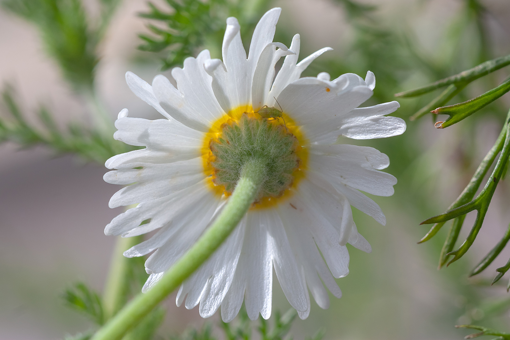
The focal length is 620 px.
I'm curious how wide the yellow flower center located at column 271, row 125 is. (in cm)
1.6 cm.
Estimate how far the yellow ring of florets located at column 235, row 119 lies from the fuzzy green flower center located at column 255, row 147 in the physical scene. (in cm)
0.5 cm.
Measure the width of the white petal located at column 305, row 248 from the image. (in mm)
3 mm.
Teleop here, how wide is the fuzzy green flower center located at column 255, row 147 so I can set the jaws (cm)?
1.2 cm.
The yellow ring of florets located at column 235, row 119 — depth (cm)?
9.4 cm.
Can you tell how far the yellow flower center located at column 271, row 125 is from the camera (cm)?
9.2 cm.
